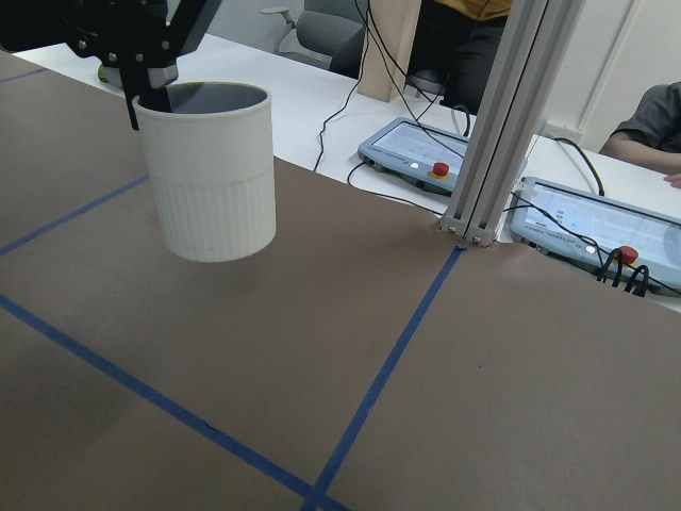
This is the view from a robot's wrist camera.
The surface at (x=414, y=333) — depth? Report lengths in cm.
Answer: Roughly 48.6 centimetres
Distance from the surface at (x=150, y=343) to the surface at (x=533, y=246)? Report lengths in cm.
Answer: Roughly 61.9 centimetres
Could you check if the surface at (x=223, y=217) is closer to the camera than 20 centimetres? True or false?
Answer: False
